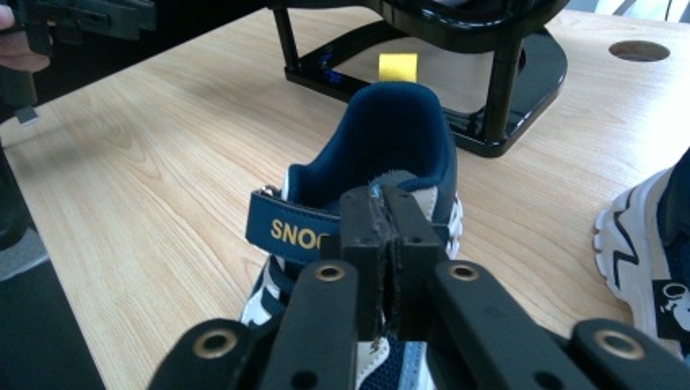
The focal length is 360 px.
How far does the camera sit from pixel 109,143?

roughly 376 mm

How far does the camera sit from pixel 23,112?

roughly 455 mm

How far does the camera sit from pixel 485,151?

roughly 276 mm

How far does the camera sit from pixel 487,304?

roughly 61 mm

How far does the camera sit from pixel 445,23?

roughly 222 mm

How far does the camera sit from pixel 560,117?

roughly 300 mm

